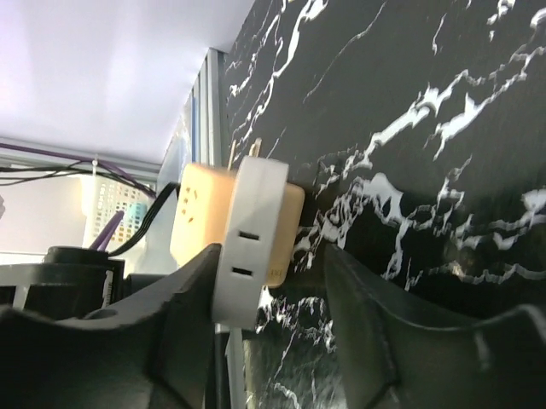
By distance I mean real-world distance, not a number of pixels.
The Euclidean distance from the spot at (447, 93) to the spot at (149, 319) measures one hundred eighteen millimetres.
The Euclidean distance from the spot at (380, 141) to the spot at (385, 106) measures fifteen millimetres.
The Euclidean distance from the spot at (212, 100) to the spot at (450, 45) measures two hundred ninety-eight millimetres.
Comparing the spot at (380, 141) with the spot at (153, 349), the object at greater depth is the spot at (380, 141).
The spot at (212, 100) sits three hundred seventy-seven millimetres from the camera.
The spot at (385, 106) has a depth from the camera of one hundred forty-three millimetres.
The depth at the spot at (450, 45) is one hundred nineteen millimetres.
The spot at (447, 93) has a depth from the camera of one hundred eighteen millimetres.
